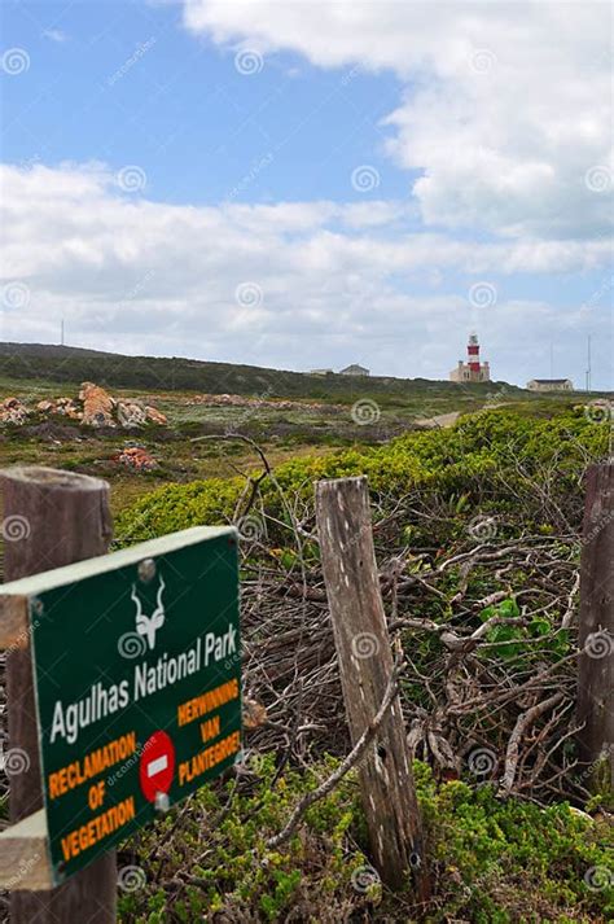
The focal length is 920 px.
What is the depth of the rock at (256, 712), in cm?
240.4
